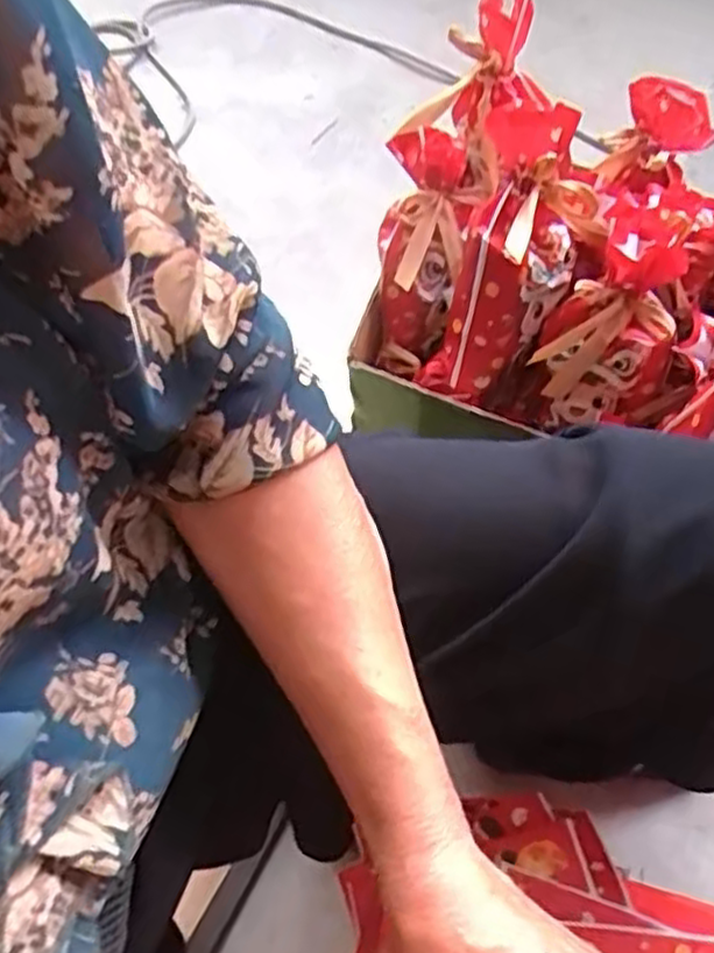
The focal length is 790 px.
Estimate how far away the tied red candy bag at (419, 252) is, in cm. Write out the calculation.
Edges: (435, 128), (408, 377)
Actual size ≈ 19.8 cm
Size in pixels = sqrt((435 - 408)^2 + (377 - 128)^2) = 250 px
Depth = focal length * actual size / size in pixels = 790 * 19.8 / 250 = 62.6 cm
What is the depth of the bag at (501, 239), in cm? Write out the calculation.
Edges: (559, 101), (480, 405)
Actual size ≈ 23.1 cm
Size in pixels = sqrt((559 - 480)^2 + (405 - 101)^2) = 314 px
Depth = focal length * actual size / size in pixels = 790 * 23.1 / 314 = 58.1 cm
